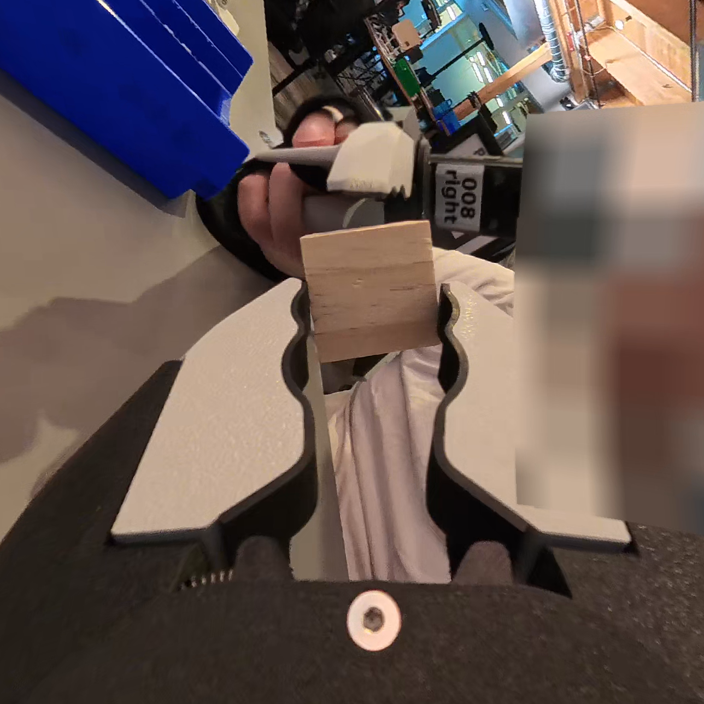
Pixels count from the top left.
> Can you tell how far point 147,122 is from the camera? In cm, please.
approximately 36.1 cm
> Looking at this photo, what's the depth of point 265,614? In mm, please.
approximately 53 mm
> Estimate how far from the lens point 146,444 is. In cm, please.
approximately 7.8 cm
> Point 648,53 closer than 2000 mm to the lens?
nope
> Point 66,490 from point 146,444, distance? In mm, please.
approximately 12 mm
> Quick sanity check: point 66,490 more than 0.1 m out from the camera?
nope
